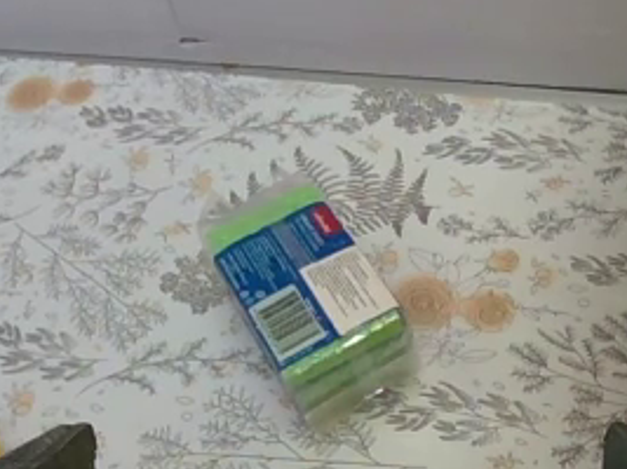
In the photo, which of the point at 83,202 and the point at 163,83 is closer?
the point at 83,202

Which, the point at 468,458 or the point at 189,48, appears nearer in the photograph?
the point at 468,458

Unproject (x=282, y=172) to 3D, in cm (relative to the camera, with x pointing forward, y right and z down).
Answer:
(65.7, -2.1, -4.2)

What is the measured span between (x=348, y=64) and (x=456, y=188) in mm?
163

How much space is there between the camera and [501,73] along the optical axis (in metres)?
0.685

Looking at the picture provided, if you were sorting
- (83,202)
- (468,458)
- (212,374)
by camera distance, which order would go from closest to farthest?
(468,458), (212,374), (83,202)

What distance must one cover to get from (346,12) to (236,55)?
110 mm

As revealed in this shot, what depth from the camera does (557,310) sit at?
0.542 metres

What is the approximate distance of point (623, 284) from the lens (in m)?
0.545

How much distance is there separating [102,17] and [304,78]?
17.9 centimetres

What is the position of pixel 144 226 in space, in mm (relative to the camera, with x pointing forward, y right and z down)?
(650, -117, -4)

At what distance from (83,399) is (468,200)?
277 mm

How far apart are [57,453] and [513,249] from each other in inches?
18.72

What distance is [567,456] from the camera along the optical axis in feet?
1.589

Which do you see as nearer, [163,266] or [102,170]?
[163,266]

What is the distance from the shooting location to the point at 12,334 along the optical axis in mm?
613

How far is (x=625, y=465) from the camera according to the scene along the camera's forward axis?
0.436ft

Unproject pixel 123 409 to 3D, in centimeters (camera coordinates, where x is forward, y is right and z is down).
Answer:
(55.9, -11.5, 10.7)

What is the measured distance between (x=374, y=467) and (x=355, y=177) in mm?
218

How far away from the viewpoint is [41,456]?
126 millimetres

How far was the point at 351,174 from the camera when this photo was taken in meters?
0.643

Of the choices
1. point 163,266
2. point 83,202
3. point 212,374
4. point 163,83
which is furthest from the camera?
point 163,83

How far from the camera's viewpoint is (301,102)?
69.9 cm
